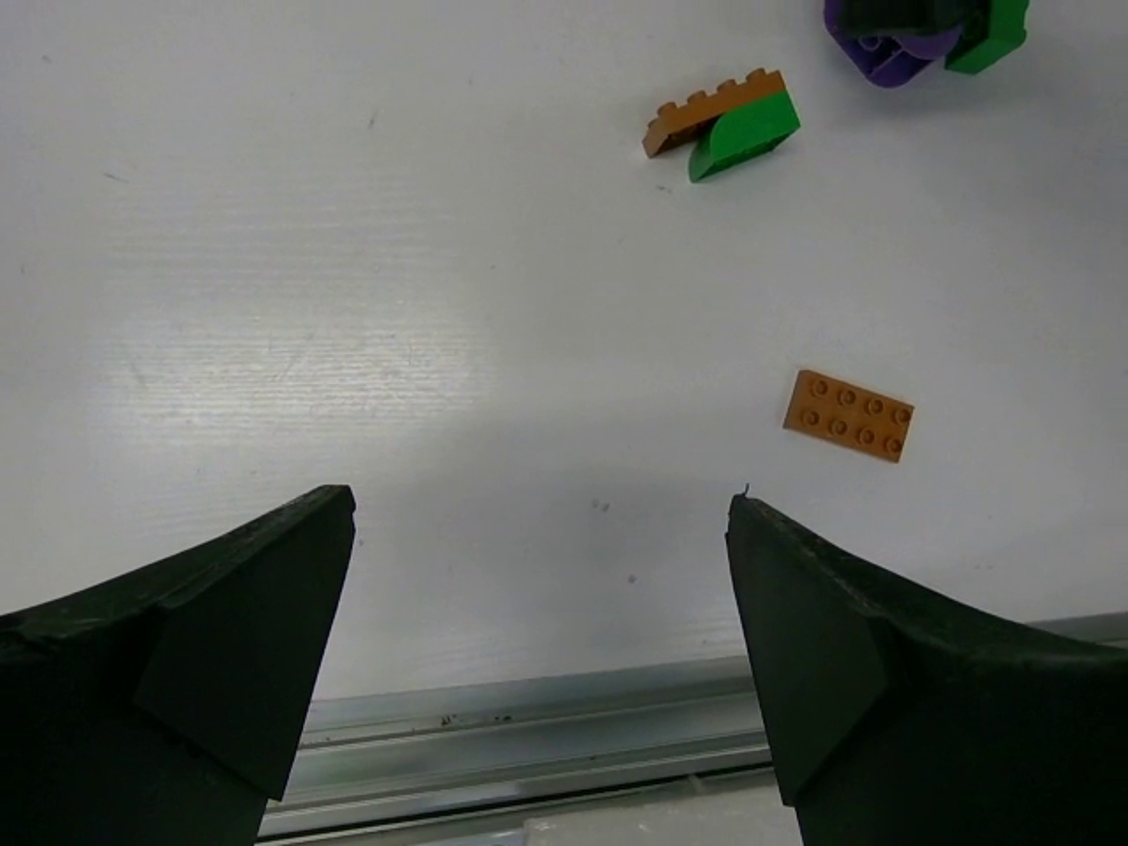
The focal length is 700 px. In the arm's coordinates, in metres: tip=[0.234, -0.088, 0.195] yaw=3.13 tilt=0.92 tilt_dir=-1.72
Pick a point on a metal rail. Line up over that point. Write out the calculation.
Metal rail: at (529, 741)
Spot straight below the gripper: (484, 472)
Error right in the image ≈ 0.024 m
Error up in the image ≈ -0.136 m
Image right, in the arm's axes = (cos(yaw), sin(yaw)) = (cos(3.13), sin(3.13)) = (-1.000, 0.012)
Image up, in the arm's axes = (-sin(yaw), cos(yaw)) = (-0.012, -1.000)
Move = error right × image right + error up × image up = 0.024 × (-1.000, 0.012) + (-0.136) × (-0.012, -1.000) = (-0.022, 0.136) m
Goal = tip + move = (0.234, -0.088) + (-0.022, 0.136) = (0.212, 0.048) m
Distance to move = √((-0.022)² + 0.136²) = 0.138 m
Lined up before moving (within 0.02 m)? 0.138 ≥ 0.02, so no
